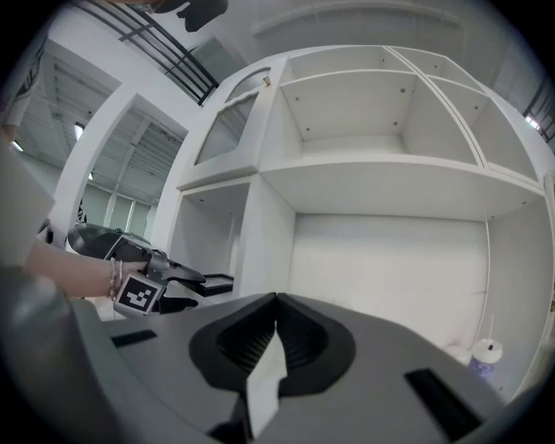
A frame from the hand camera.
Q1. In three-dimensional space, how far apart are pixel (327,172) and pixel (181,182)?
A1. ~38.4 centimetres

Q2. distance camera pixel (181,182)
A2. Approximately 34.1 centimetres.

Q3. Find the distance between pixel (244,262) and pixel (195,123).
A3. They're about 193.8 centimetres apart.

